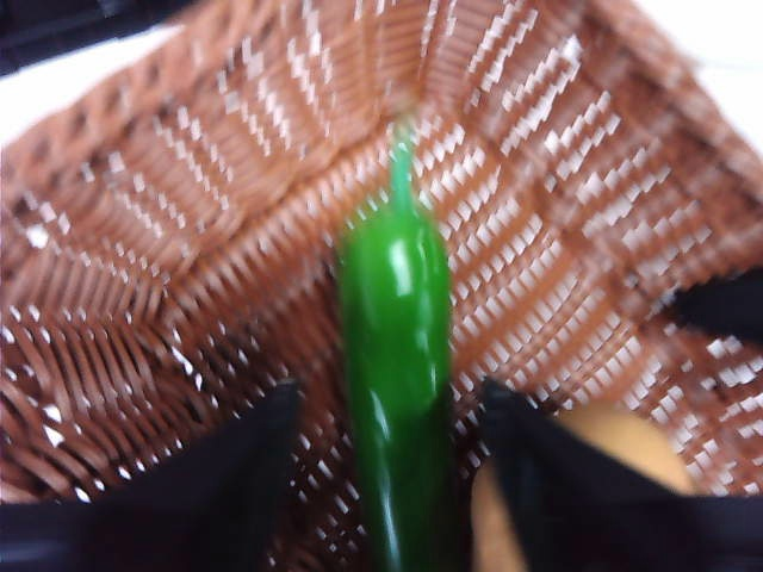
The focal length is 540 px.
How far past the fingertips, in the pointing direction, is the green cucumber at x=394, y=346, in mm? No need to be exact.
61mm or so.
